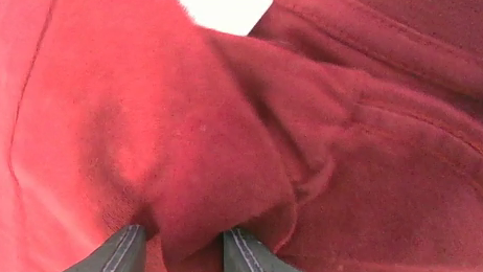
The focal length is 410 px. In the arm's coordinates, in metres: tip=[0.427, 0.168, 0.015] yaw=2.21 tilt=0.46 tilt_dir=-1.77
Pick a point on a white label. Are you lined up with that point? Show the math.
White label: pixel (220, 0)
Spot straight below the gripper: (175, 229)
Gap right in the image ≈ 0.008 m
Gap up in the image ≈ 0.075 m
Image right, in the arm's axes = (cos(yaw), sin(yaw)) = (cos(2.21), sin(2.21)) = (-0.597, 0.803)
Image up, in the arm's axes = (-sin(yaw), cos(yaw)) = (-0.803, -0.597)
Move = gap right * image right + gap up * image up = 0.008 * (-0.597, 0.803) + 0.075 * (-0.803, -0.597) = (-0.065, -0.038) m
Goal = tip + move = (0.427, 0.168) + (-0.065, -0.038) = (0.362, 0.130) m
Distance to move = sqrt((-0.065)^2 + (-0.038)^2) = 0.075 m
Lined up (within 0.02 m)? 0.075 >= 0.02, so no
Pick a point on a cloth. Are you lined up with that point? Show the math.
Cloth: pixel (52, 106)
Spot straight below the gripper: (175, 229)
Gap right in the image ≈ -0.047 m
Gap up in the image ≈ 0.039 m
Image right, in the arm's axes = (cos(yaw), sin(yaw)) = (cos(2.21), sin(2.21)) = (-0.597, 0.803)
Image up, in the arm's axes = (-sin(yaw), cos(yaw)) = (-0.803, -0.597)
Move = gap right * image right + gap up * image up = -0.047 * (-0.597, 0.803) + 0.039 * (-0.803, -0.597) = (-0.003, -0.061) m
Goal = tip + move = (0.427, 0.168) + (-0.003, -0.061) = (0.424, 0.107) m
Distance to move = sqrt((-0.003)^2 + (-0.061)^2) = 0.061 m
Lined up (within 0.02 m)? 0.061 >= 0.02, so no
